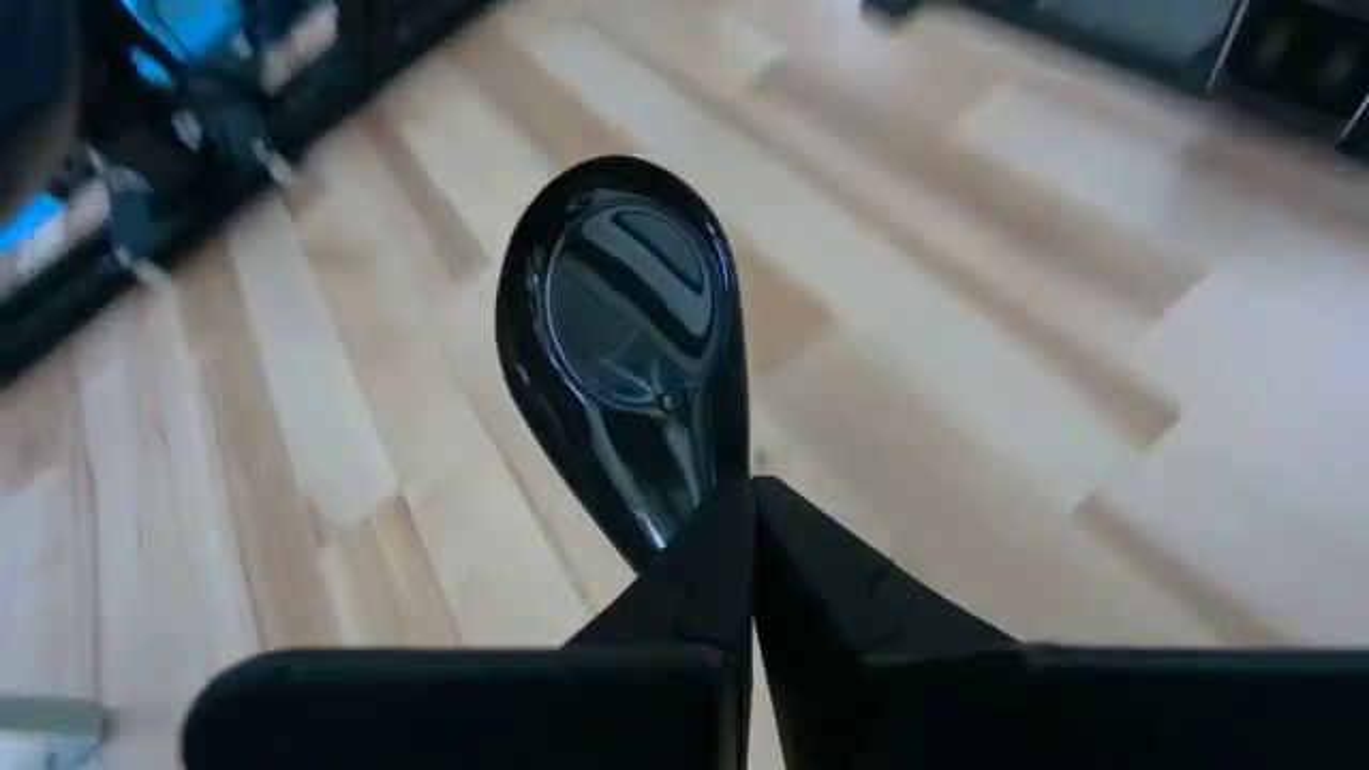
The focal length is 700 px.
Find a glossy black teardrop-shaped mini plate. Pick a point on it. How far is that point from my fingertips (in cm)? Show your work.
Where the fingertips would meet: pixel (753, 512), depth ≈ 11.0 cm
Glossy black teardrop-shaped mini plate: pixel (621, 298), depth ≈ 12.8 cm
Ahead = object depth - fingertip depth = 12.8 - 11.0 = 1.8 cm
Right of the fingertips ≈ -2.3 cm
Down from the fingertips ≈ -3.6 cm
Distance = sqrt(ahead^2 + right^2 + down^2) = sqrt(1.8^2 + (-2.3)^2 + (-3.6)^2) = 4.6 cm
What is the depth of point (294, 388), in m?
0.35
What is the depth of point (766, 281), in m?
0.28
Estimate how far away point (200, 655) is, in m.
0.28
